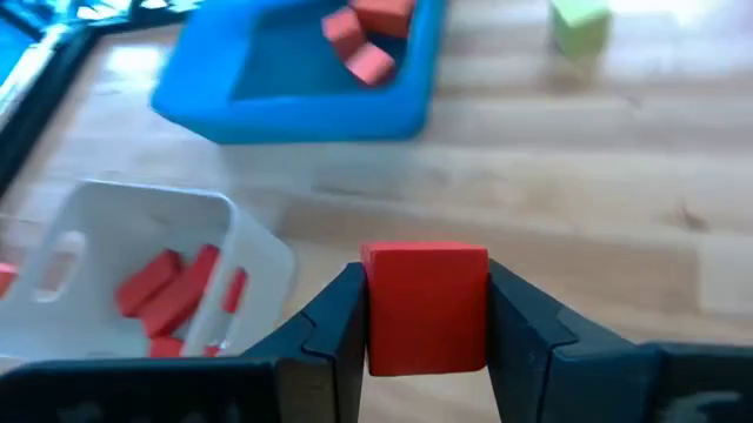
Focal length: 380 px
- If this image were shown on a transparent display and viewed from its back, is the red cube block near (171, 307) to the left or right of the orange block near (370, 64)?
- right
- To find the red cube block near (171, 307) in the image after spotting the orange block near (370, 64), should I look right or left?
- left
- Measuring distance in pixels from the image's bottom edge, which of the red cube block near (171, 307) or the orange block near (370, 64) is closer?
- the red cube block
